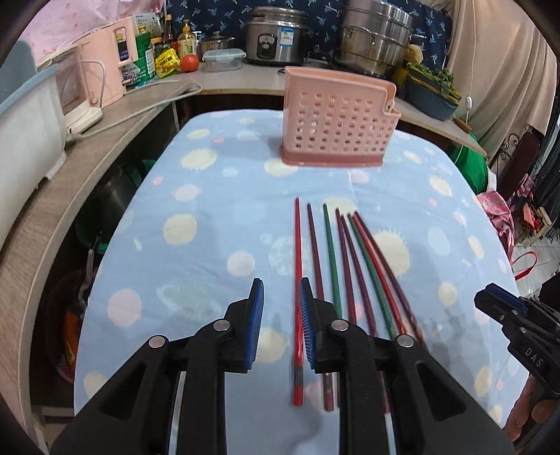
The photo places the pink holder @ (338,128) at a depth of 280 mm.
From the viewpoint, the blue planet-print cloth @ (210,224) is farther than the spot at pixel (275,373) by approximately 91 mm.
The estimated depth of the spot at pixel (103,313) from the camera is 166 mm.
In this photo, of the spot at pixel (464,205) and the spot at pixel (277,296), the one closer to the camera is the spot at pixel (277,296).
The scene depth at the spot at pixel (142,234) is 232 mm.
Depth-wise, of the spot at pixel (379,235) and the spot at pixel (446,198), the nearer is the spot at pixel (379,235).
